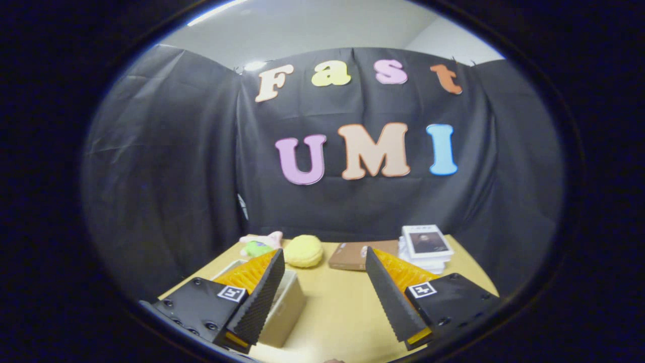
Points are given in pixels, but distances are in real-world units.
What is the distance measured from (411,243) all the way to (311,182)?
24.70 inches

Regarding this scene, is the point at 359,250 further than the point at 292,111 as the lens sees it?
No

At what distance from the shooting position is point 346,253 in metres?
0.596

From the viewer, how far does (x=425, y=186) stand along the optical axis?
768 millimetres

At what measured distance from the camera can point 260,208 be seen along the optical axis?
1.027 m

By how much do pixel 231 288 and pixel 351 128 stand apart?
0.875m

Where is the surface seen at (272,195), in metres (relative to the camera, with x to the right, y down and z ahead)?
(-0.339, 0.057, 0.992)

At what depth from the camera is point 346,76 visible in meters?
0.752

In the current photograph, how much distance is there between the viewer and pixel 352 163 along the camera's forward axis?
0.843 m

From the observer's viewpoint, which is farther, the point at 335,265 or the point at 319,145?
the point at 319,145

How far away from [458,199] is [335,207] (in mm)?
710

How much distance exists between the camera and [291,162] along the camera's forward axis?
928 mm

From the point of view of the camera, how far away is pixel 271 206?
3.301 feet

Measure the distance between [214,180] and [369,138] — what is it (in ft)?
2.897

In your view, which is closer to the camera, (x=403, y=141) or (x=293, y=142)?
(x=403, y=141)

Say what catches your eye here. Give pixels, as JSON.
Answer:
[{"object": "bright light strip", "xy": [216, 11]}, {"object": "white ceiling", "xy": [312, 27]}]

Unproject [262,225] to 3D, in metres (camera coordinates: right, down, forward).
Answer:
(-0.443, 0.293, 1.052)

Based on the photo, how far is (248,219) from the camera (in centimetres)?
101.3
